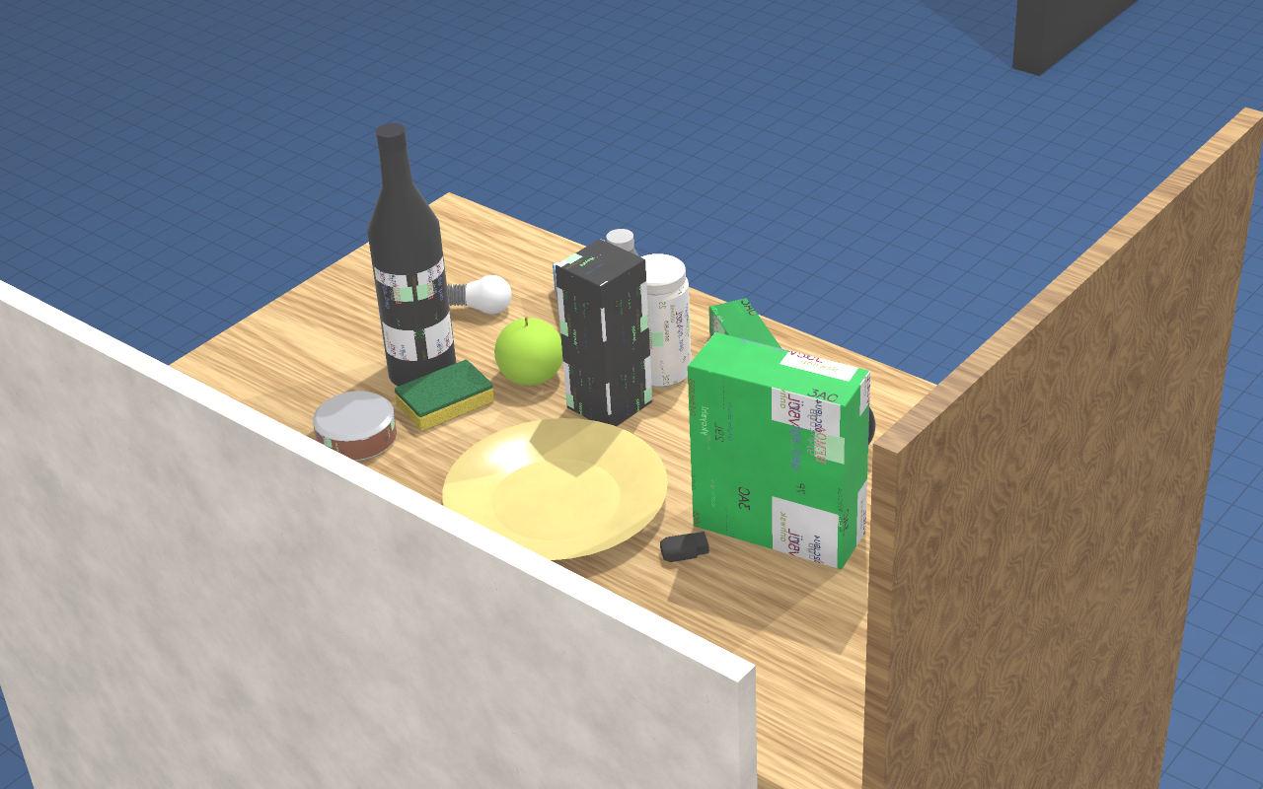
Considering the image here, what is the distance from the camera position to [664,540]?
1919 millimetres

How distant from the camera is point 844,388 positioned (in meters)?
1.804

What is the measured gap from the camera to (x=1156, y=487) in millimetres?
1852

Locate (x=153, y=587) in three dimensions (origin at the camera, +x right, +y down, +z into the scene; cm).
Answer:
(-44.0, 17.7, 182.3)

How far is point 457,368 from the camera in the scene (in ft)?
7.066

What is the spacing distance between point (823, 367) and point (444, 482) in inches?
16.50

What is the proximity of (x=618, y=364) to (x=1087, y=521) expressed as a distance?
54.3cm

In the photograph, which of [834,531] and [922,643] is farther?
[834,531]

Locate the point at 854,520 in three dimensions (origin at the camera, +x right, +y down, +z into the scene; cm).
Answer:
(21.4, 12.0, 189.6)

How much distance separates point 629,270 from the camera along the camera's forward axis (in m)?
2.008

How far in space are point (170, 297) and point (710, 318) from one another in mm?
1571

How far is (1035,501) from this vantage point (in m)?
1.613

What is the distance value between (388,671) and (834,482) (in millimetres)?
469

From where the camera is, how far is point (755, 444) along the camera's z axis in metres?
1.858

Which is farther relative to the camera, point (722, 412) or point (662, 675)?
point (722, 412)

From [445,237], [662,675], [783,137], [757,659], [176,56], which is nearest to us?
[662,675]

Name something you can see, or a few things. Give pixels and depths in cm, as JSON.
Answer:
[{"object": "can", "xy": [355, 424], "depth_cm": 206.3}, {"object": "plate", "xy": [558, 485], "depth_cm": 201.4}]

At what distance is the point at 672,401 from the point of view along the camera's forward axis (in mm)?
2128
